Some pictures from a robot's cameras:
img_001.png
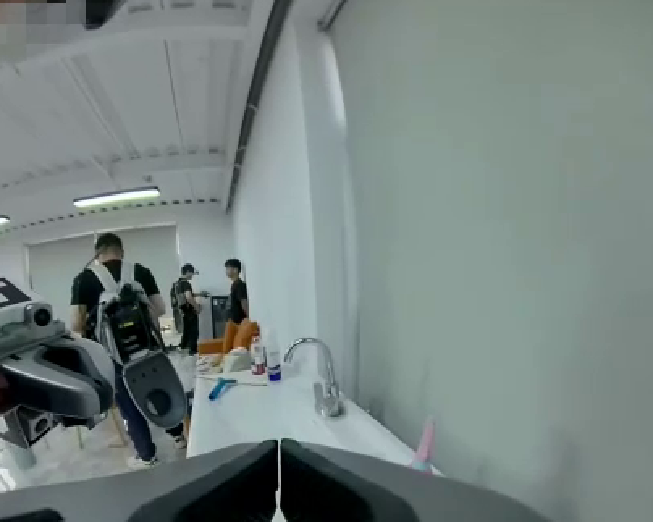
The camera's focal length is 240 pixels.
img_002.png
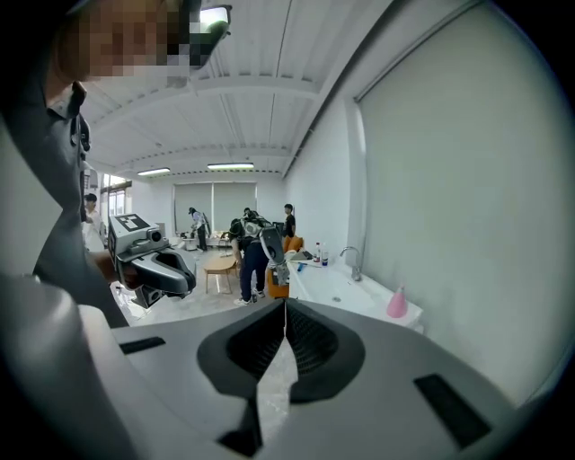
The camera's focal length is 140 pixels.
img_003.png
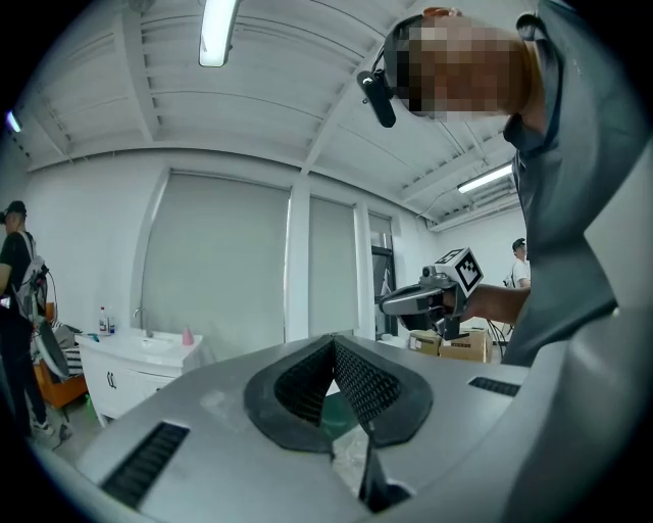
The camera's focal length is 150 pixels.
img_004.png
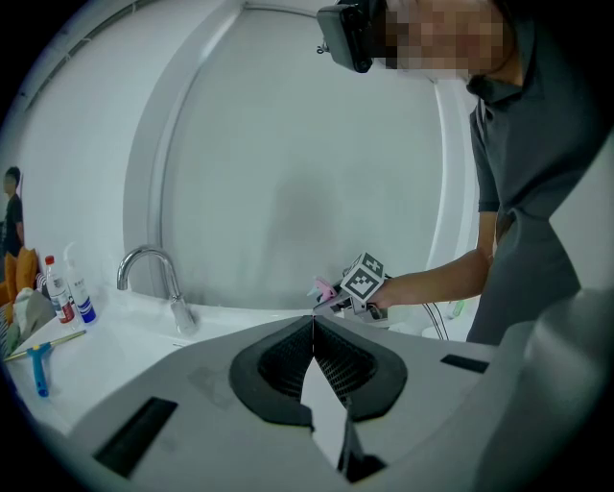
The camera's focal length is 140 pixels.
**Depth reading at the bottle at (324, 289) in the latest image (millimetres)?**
399 millimetres

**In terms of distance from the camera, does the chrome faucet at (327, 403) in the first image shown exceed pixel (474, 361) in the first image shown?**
yes

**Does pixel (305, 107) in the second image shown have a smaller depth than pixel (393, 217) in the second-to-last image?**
yes

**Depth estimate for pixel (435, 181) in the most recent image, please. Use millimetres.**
747 millimetres

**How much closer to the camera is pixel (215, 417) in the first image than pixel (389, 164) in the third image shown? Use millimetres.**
1182 millimetres

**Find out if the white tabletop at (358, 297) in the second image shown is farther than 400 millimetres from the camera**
yes

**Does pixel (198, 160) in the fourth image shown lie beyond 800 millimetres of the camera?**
no

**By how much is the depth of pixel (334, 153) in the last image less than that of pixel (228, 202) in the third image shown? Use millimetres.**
961 millimetres

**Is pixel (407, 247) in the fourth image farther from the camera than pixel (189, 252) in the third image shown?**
no

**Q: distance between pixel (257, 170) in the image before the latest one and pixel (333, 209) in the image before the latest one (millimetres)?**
1122 millimetres

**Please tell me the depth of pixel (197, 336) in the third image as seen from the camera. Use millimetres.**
1045 millimetres

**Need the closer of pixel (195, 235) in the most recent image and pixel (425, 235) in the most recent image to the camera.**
pixel (195, 235) in the most recent image

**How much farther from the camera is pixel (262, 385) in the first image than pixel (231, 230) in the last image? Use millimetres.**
380 millimetres

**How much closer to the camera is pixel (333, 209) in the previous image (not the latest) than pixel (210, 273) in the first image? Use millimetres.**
1550 millimetres

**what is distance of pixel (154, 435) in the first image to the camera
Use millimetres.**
1289 millimetres

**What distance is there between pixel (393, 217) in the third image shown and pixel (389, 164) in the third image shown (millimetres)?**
1039 millimetres

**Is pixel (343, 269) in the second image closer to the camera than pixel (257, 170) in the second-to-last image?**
yes

